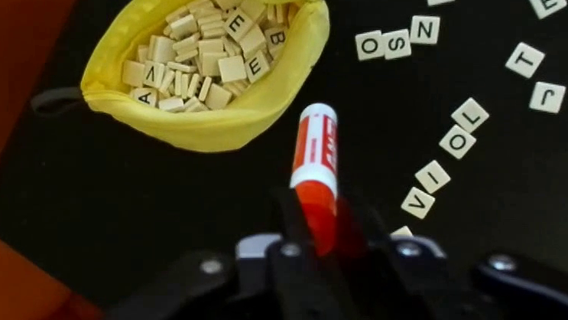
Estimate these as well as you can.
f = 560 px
Along the viewing direction, how far away is the yellow banana-shaped pouch at pixel 216,124 in inches? Just the number.
Answer: 15.6
What's the depth to pixel 89,239 in inches? Just the number.
Answer: 19.2
Pixel 342,96 is how far from the camera in inches? Just the number.
Answer: 17.3
Which is farther from the spot the photo was taken from, pixel 460,230 or pixel 60,318?
Answer: pixel 60,318
In this picture, how far from the camera is pixel 524,222 in inches? Just the number.
Answer: 17.3
The yellow banana-shaped pouch at pixel 216,124 is how far from pixel 503,65 in inches? Just the number.
Answer: 8.3
